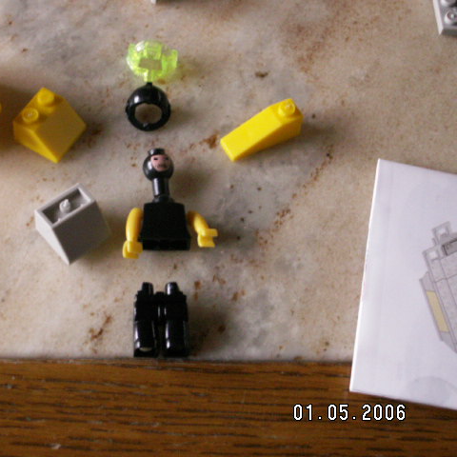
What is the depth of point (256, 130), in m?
0.34
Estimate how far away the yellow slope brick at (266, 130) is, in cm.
34.1
